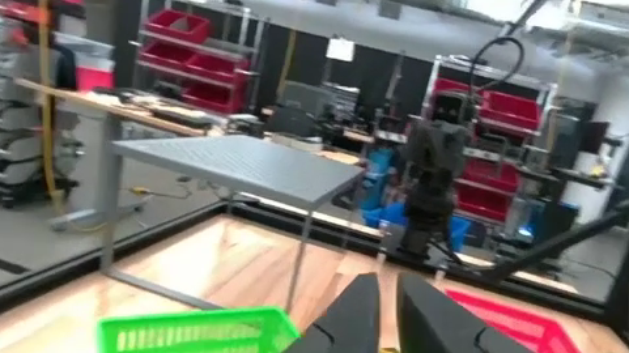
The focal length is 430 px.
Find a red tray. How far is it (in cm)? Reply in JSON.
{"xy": [171, 22], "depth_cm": 423.8}
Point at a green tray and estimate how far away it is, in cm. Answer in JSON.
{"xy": [230, 340], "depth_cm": 37.5}
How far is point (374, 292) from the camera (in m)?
0.093
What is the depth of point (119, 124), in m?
2.530
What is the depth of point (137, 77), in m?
4.391
